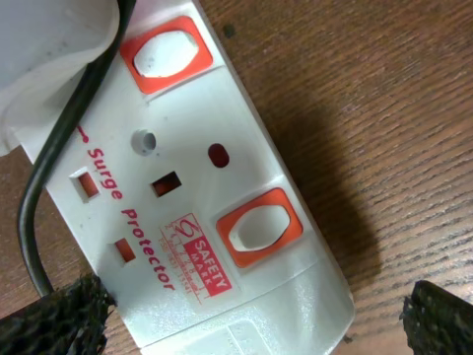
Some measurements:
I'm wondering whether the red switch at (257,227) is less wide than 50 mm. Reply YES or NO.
YES
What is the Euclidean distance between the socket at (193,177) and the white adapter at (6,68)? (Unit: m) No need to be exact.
0.05 m
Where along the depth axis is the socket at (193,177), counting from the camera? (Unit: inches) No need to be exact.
3 in
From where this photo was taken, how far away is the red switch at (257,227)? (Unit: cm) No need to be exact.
9 cm
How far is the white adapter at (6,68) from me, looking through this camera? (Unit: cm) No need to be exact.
7 cm
